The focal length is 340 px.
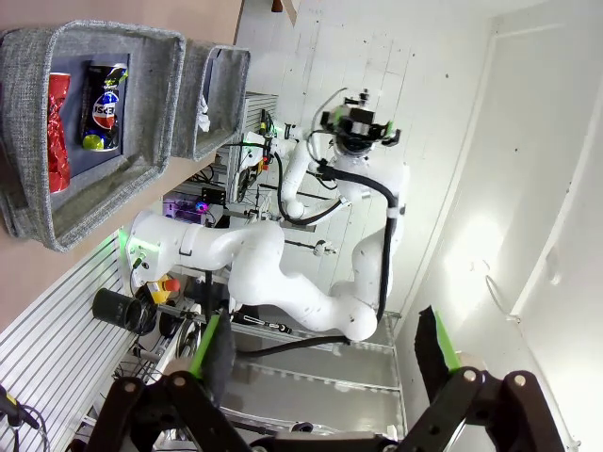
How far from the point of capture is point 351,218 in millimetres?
3708

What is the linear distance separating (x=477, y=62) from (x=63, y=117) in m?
3.671

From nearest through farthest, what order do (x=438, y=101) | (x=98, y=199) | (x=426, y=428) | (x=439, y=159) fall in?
1. (x=426, y=428)
2. (x=98, y=199)
3. (x=438, y=101)
4. (x=439, y=159)

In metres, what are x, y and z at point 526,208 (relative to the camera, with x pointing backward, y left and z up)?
(-2.120, -1.596, 0.163)

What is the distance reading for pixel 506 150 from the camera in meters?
2.492

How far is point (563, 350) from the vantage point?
1466 millimetres

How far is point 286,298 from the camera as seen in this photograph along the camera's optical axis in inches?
31.48

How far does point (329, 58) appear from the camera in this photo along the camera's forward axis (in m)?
3.130

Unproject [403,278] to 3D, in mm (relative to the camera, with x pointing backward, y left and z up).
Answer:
(-4139, -1225, -592)

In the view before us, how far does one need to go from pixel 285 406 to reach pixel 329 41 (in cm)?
356.7

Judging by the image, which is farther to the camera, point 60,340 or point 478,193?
point 478,193

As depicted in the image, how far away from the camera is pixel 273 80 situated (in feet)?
10.797

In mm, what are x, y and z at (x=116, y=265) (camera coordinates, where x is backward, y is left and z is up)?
(-771, 479, -86)

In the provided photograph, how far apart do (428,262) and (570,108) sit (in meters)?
2.615

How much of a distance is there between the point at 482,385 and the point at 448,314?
335.6 centimetres

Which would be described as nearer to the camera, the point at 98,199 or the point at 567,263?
the point at 98,199

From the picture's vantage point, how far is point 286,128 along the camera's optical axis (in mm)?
2495

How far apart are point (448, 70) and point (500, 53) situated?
1.964ft

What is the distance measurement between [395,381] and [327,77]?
331.6cm

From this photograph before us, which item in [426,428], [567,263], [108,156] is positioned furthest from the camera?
[567,263]

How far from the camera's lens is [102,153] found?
0.416m

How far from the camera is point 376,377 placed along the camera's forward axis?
3.472 meters
